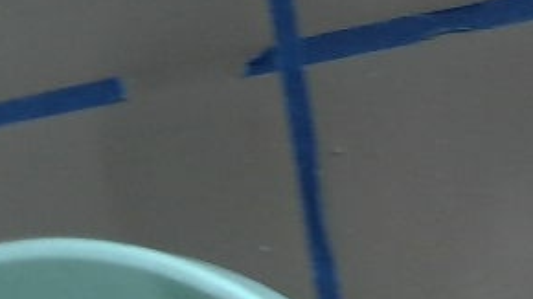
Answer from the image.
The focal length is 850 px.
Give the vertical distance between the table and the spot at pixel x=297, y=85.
0.0 centimeters

